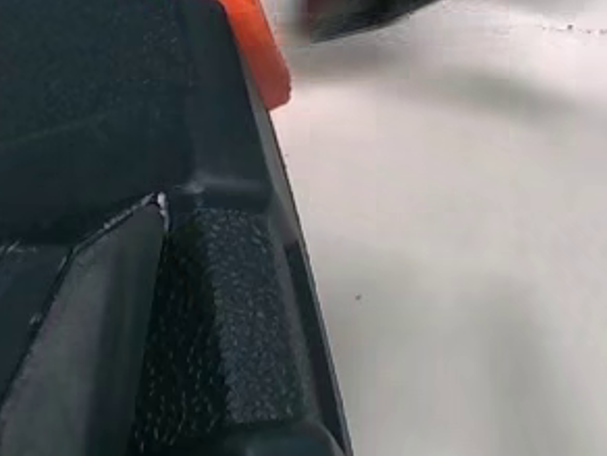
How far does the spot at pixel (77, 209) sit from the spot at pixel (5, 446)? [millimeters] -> 46 mm
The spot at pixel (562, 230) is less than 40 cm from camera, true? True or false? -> true
